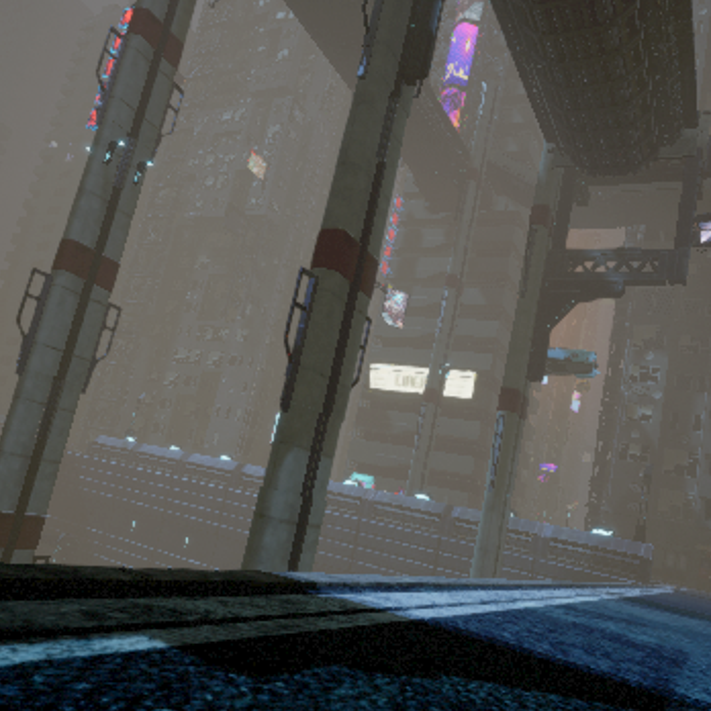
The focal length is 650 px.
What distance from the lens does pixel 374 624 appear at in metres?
3.38

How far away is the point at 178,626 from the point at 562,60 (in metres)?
23.4

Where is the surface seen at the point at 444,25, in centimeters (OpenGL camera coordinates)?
(922, 3441, -6980)

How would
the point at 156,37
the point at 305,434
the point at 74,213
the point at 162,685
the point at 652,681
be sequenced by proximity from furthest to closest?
1. the point at 156,37
2. the point at 74,213
3. the point at 305,434
4. the point at 652,681
5. the point at 162,685

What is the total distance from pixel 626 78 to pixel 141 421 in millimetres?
67635

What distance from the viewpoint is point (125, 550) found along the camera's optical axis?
54.0m

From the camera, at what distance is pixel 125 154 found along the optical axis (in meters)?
23.3

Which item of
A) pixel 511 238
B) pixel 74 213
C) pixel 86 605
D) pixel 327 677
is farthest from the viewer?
pixel 511 238

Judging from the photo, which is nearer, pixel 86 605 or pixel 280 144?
pixel 86 605

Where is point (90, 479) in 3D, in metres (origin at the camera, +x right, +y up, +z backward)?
(-24.02, -11.27, -58.42)

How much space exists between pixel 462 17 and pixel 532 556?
54.3m

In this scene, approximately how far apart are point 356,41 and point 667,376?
1286 inches

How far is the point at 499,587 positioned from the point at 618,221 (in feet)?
161

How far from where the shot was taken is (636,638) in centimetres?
545

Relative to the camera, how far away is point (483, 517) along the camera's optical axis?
2821 cm

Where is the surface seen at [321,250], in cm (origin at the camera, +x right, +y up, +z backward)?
(-86, 259, -1635)

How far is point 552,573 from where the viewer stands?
125ft

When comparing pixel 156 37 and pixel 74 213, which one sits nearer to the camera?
pixel 74 213

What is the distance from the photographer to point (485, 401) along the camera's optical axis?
5544 centimetres

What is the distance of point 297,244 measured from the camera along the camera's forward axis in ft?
253

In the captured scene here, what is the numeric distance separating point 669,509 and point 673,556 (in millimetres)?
3290

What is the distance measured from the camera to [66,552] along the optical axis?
5564 centimetres

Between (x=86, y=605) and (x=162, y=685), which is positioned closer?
(x=162, y=685)
